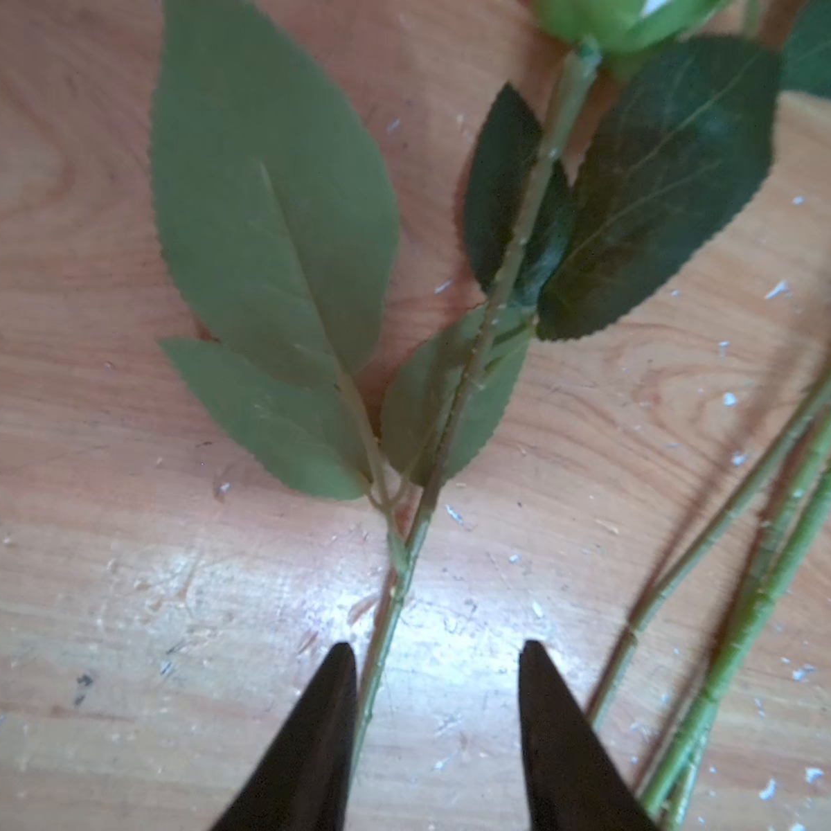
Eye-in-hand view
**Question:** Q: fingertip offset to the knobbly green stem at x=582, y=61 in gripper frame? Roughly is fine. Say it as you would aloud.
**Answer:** right by thirty-six millimetres, up by one hundred five millimetres, forward by sixty-six millimetres

